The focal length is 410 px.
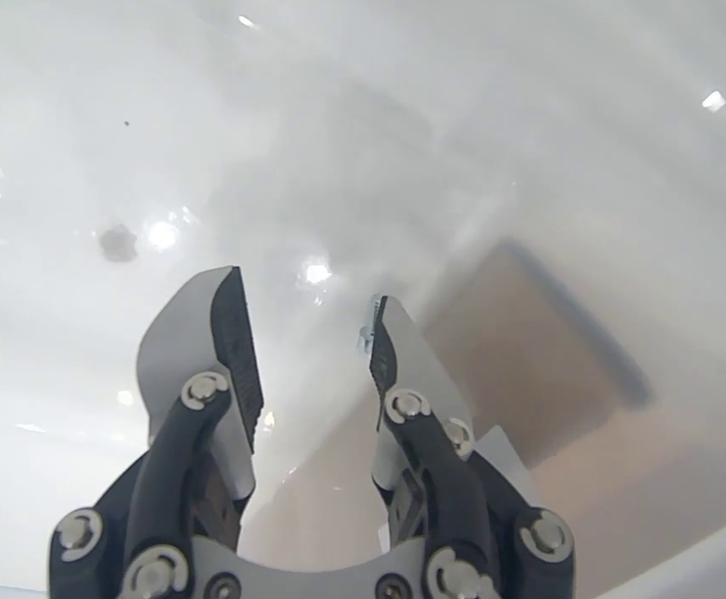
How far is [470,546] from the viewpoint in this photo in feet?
0.21

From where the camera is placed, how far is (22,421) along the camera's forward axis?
0.486 feet

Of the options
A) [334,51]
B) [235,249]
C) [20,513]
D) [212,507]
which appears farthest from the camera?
[20,513]

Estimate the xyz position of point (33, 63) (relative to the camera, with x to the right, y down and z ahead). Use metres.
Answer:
(-0.077, -0.056, 0.082)

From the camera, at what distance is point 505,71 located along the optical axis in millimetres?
109

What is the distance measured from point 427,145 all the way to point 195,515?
4.15 inches

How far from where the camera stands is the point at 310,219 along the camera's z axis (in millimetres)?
121

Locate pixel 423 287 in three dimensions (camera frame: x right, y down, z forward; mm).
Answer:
(21, -4, 147)

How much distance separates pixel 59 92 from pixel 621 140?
0.15m

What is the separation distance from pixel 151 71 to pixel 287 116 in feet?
0.11

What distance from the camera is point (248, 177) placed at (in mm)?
110

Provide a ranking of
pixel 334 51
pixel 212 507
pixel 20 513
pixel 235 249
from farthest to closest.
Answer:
pixel 20 513
pixel 235 249
pixel 334 51
pixel 212 507

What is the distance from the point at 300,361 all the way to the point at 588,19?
0.13 metres

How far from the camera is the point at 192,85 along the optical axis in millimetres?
93

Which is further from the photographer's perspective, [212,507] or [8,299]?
[8,299]

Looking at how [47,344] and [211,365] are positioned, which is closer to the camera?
[211,365]

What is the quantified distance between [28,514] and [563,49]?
0.32m

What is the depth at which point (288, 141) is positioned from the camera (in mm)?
107

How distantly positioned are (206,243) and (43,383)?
3.75 inches

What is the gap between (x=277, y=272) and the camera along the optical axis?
130 mm

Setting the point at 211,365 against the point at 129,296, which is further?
the point at 129,296

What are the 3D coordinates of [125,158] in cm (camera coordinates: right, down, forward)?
(-6.3, -3.8, 9.9)

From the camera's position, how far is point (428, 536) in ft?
0.22
